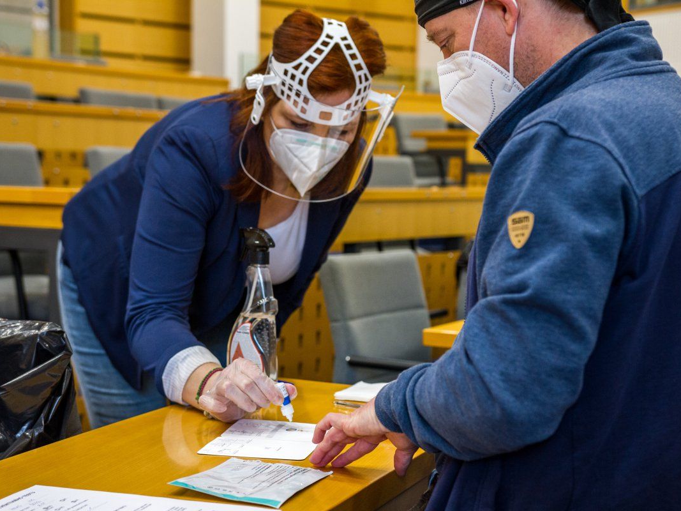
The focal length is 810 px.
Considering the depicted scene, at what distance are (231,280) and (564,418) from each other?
2.95ft

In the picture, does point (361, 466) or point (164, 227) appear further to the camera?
point (164, 227)

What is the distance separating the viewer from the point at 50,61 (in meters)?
7.54

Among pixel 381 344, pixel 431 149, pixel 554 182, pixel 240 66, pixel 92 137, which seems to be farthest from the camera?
pixel 240 66

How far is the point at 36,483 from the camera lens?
101cm

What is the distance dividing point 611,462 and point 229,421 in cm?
66

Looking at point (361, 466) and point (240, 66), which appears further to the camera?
point (240, 66)

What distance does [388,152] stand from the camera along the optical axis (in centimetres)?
786

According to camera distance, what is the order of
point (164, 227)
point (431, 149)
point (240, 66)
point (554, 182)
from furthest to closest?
1. point (240, 66)
2. point (431, 149)
3. point (164, 227)
4. point (554, 182)

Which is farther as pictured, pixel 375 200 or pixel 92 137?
pixel 92 137

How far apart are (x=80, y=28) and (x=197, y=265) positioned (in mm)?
9728

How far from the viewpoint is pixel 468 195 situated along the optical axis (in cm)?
394

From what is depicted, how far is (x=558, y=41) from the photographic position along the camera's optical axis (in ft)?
2.98

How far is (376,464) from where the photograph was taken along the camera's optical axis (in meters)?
1.13

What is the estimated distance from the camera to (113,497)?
96 cm

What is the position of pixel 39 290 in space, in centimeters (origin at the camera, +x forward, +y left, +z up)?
(306, 115, -13)

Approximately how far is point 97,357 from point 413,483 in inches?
33.6

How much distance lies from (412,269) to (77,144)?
2705 millimetres

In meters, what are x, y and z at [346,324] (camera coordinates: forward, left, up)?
(2.40, -0.02, -0.20)

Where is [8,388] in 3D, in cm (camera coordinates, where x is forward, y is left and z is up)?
(111, 46, -18)

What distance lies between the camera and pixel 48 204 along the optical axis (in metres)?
2.56

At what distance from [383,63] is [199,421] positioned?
751 mm

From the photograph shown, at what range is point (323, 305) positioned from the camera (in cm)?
312
